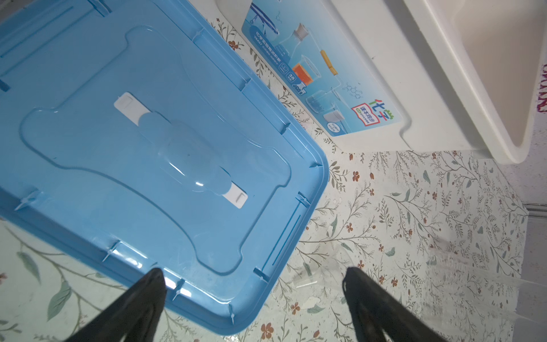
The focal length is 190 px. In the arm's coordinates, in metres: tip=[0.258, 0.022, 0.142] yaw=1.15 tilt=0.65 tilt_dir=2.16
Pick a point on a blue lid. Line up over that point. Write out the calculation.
Blue lid: pixel (162, 166)
Spot straight below the gripper: (210, 225)
Error right in the picture: about -0.051 m
Error up in the picture: about 0.062 m
Picture right, in the arm's axes = (cos(yaw), sin(yaw)) = (cos(1.15), sin(1.15)) = (0.408, 0.913)
Picture up, in the arm's axes = (-sin(yaw), cos(yaw)) = (-0.913, 0.408)
Move = error right * picture right + error up * picture up = -0.051 * (0.408, 0.913) + 0.062 * (-0.913, 0.408) = (-0.077, -0.021) m
New position = tip + move = (0.258, 0.022) + (-0.077, -0.021) = (0.181, 0.001) m
Length of the move = sqrt((-0.077)^2 + (-0.021)^2) = 0.080 m
Lined up to begin with (within 0.02 m)? 0.080 >= 0.02, so no
